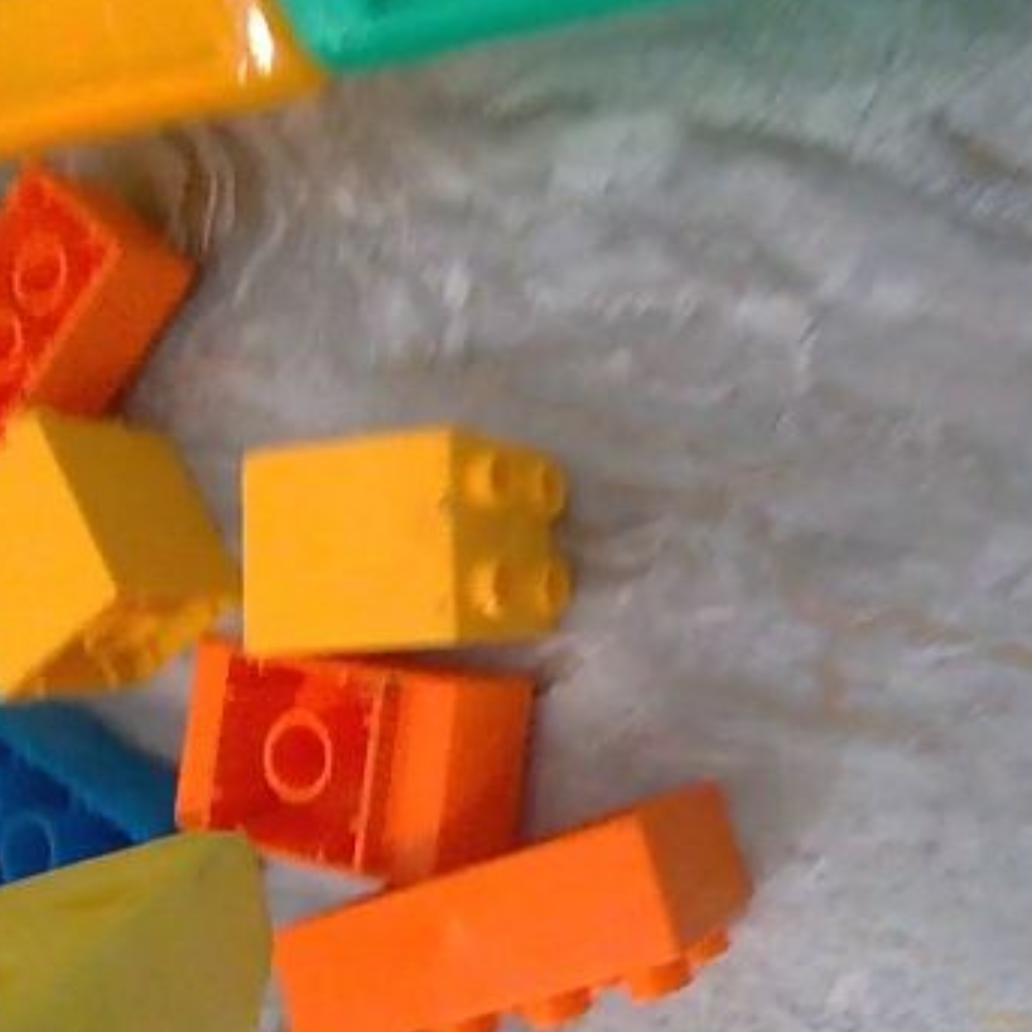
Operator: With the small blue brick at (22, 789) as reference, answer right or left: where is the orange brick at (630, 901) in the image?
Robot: Right.
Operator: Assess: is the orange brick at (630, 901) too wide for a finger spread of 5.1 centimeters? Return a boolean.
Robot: False
